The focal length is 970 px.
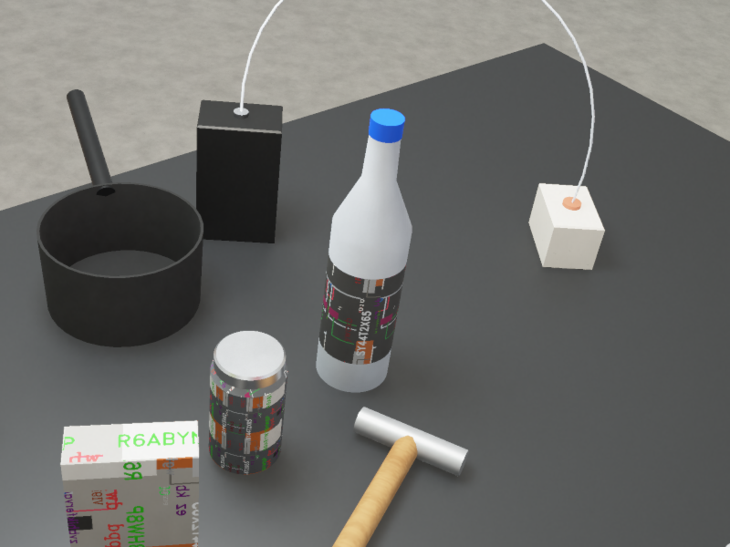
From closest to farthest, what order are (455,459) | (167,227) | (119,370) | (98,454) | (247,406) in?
(98,454) → (247,406) → (455,459) → (119,370) → (167,227)

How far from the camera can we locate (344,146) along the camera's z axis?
1382mm

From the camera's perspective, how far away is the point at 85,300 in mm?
974

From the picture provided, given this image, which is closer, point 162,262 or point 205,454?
point 205,454

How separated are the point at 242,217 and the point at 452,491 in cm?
43.0

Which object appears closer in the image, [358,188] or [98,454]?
[98,454]

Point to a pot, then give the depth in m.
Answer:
(119, 247), 1.129 m

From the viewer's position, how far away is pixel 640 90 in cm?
323.7

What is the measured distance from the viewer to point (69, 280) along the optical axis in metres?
0.964

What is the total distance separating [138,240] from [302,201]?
232 mm

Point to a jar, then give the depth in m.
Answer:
(246, 402), 0.834 m

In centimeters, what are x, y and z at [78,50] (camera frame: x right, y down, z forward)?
(-88.7, -69.2, 301.1)

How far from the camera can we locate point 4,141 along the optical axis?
2563 mm

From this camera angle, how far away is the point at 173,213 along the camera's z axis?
109.0cm

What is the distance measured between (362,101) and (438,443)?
2.346 ft

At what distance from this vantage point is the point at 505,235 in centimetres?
125.2

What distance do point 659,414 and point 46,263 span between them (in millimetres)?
654

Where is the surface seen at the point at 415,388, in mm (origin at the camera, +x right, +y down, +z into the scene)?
(53, 121, 1014)

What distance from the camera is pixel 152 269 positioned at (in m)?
1.112
